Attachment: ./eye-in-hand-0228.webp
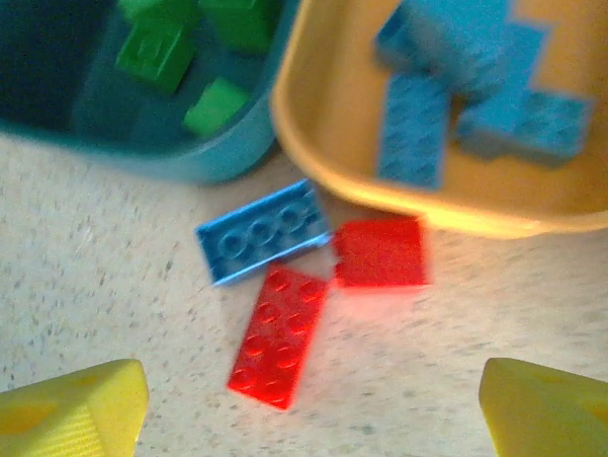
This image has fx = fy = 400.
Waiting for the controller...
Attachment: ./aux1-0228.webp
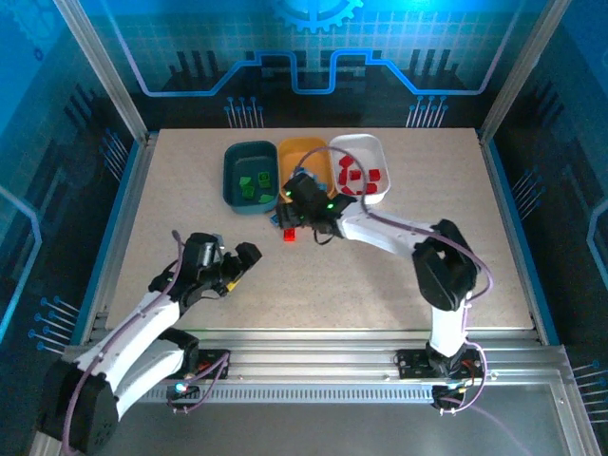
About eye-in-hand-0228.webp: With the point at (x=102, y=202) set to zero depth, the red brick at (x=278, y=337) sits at -5.5 centimetres.
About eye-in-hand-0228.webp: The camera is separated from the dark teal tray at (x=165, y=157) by 16.6 centimetres.
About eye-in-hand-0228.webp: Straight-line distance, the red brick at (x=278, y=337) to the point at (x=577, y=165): 17.6 centimetres.
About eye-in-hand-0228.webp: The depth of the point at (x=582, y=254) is 19.9 centimetres.
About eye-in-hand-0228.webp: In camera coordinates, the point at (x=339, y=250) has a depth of 18.6 centimetres.
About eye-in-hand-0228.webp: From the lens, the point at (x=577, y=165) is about 20.2 centimetres away.
